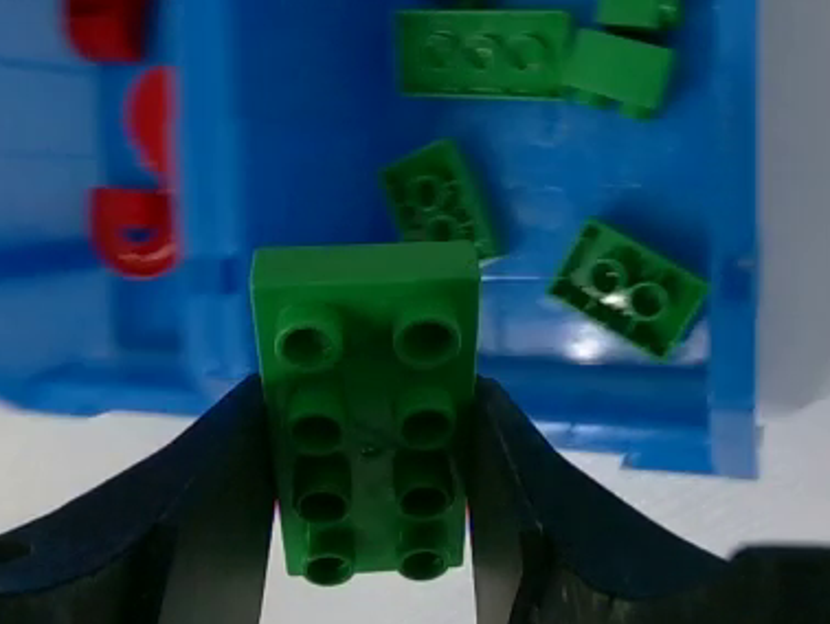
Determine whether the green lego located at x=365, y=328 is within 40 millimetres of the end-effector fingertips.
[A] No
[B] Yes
B
